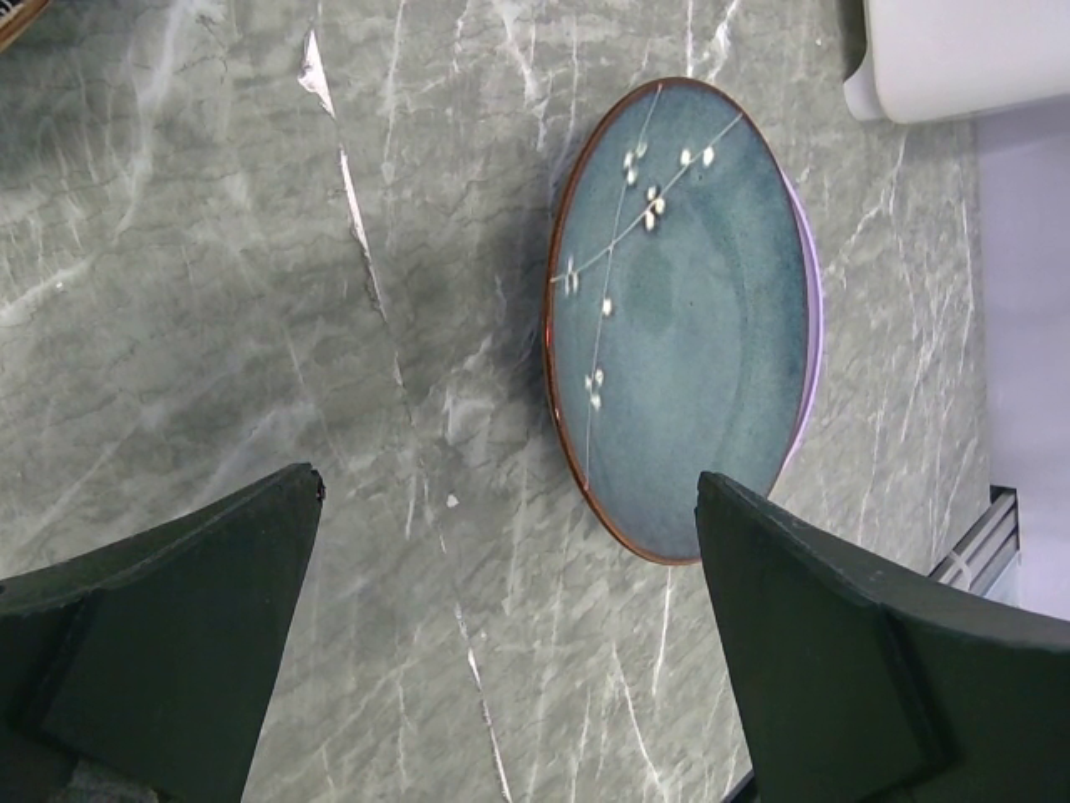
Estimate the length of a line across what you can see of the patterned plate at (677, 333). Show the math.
True size ≈ 20.3 cm
Edges: (673, 79), (682, 560)
Apparent size = √((682 - 673)² + (560 - 79)²) = 481 px
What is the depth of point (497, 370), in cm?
27.3
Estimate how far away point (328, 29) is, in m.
0.221
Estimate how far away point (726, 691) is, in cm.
39.3
